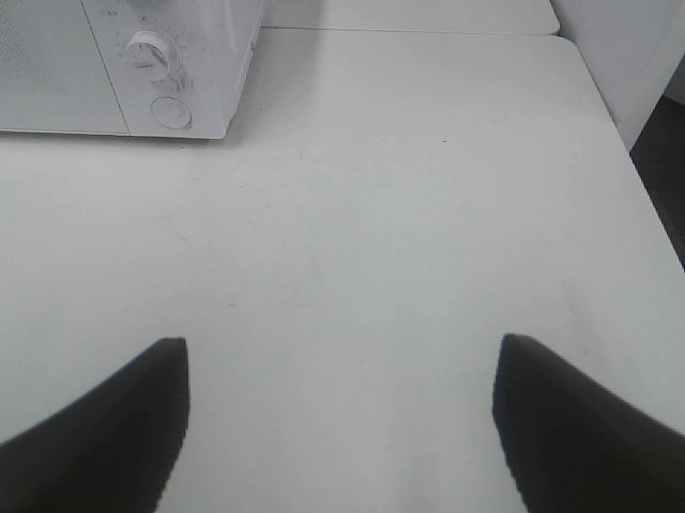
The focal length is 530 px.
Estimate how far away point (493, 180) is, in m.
0.512
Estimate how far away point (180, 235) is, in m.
0.461
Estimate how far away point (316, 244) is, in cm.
45.6
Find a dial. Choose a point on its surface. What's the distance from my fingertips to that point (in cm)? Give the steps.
Where the fingertips would meet: at (343, 375), depth ≈ 12.0 cm
Dial: at (151, 50), depth ≈ 43.3 cm
Forward = object depth - fingertip depth = 43.3 - 12.0 = 31.3 cm
Right of the fingertips ≈ -15.3 cm
Down from the fingertips ≈ -18.1 cm
Total distance = √(forward² + right² + down²) = √(31.3² + (-15.3)² + (-18.1)²) = 39.3 cm
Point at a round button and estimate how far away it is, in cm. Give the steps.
Pixel: (169, 111)
Edges: (152, 113), (191, 113)
Apparent span = 191 - 152 = 39 px
True span ≈ 3.6 cm
Depth = focal length · true span / apparent span = 530 · 3.6 / 39 = 48.9 cm
